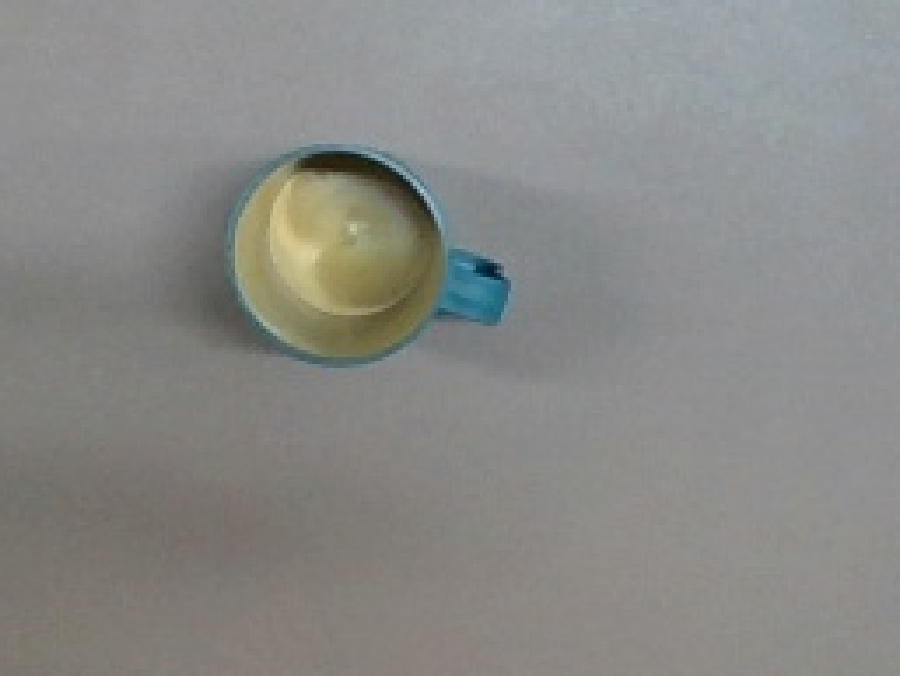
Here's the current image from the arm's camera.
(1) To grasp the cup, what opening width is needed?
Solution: Just about 89 millimeters.
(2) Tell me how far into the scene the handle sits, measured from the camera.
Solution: It's 554 millimeters away.
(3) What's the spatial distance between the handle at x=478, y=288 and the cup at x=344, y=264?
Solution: About 66 millimeters.
